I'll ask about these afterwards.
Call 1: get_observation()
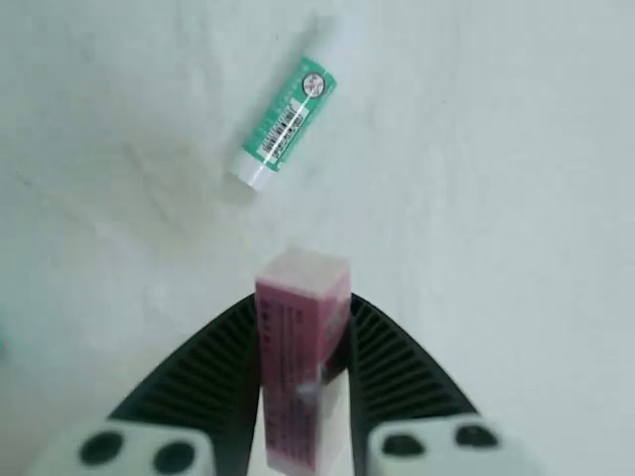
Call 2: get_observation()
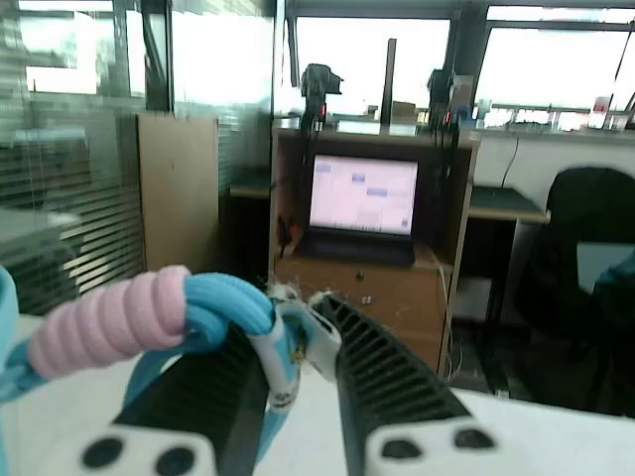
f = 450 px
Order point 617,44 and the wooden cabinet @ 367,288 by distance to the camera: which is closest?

the wooden cabinet @ 367,288

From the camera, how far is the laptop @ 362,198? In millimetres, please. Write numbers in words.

one thousand four hundred twenty-seven millimetres

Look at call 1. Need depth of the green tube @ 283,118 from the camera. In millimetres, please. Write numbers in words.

two hundred three millimetres

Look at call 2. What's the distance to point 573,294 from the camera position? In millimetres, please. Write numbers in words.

one thousand seven hundred forty-seven millimetres

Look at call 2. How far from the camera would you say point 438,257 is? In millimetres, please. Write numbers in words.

one thousand two hundred ninety-one millimetres

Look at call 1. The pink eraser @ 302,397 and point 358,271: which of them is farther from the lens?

point 358,271

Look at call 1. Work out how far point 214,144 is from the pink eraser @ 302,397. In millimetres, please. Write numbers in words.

one hundred thirty-four millimetres

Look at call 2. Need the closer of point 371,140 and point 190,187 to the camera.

point 371,140

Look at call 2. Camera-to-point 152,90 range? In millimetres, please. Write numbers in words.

one thousand one hundred eighty-four millimetres

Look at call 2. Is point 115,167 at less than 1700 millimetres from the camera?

yes

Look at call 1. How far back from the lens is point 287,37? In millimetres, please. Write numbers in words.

two hundred one millimetres

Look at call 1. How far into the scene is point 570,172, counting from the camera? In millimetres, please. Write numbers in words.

two hundred ten millimetres

